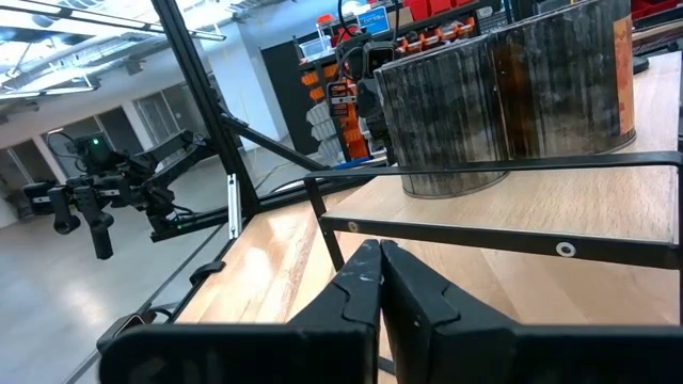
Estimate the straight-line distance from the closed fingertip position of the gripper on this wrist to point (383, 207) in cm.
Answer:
13.8

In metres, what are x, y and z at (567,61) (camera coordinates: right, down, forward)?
(0.130, -0.078, 0.199)

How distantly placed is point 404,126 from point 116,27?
18.176ft

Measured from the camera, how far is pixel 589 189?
0.18 meters

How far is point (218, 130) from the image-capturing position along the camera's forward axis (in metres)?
0.77

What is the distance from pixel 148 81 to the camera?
4875 millimetres

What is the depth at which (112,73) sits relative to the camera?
15.518ft

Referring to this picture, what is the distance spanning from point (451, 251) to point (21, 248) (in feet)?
19.65

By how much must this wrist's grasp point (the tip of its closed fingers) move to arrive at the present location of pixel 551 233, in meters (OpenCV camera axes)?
(0.083, -0.002, 0.045)

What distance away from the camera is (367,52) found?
569 mm

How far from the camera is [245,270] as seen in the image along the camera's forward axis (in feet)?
1.90

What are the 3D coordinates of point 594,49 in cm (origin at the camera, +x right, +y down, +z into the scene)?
(14.1, -8.2, 19.3)

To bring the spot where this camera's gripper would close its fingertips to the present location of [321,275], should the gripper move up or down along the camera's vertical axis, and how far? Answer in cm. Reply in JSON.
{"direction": "down", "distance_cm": 9.3}

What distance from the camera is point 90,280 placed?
11.674 feet

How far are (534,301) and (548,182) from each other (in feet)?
0.55

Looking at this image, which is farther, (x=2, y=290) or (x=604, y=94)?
(x=2, y=290)

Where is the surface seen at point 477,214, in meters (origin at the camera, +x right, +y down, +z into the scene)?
(0.076, 0.011, 0.196)

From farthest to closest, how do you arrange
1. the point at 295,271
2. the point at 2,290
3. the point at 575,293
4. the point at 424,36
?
the point at 2,290 → the point at 424,36 → the point at 295,271 → the point at 575,293

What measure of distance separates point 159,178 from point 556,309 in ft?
2.79

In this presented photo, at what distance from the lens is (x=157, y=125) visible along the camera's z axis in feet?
16.48

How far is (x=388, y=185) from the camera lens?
0.29 metres

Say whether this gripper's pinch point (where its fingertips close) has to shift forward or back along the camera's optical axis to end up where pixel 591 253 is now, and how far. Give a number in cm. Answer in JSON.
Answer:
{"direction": "forward", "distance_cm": 3.3}

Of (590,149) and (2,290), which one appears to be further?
(2,290)

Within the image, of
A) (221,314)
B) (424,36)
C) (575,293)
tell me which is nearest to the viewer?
(575,293)

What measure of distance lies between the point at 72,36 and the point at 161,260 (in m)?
3.37

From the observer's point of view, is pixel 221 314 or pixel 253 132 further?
pixel 253 132

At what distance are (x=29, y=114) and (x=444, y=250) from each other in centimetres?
603.3
